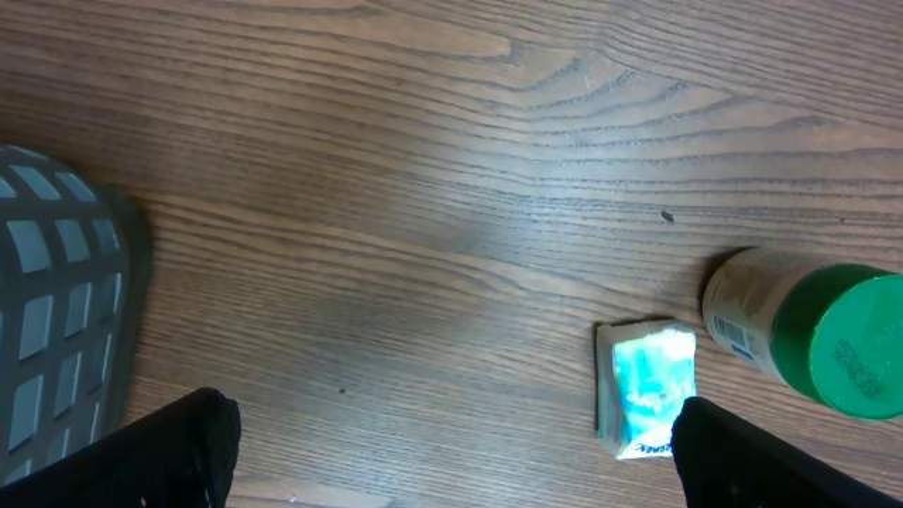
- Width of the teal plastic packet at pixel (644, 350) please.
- around 0.051 m
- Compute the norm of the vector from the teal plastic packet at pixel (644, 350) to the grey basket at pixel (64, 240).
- around 0.272 m
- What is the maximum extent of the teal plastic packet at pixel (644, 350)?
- around 0.075 m
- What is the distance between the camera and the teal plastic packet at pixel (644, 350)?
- around 0.249 m
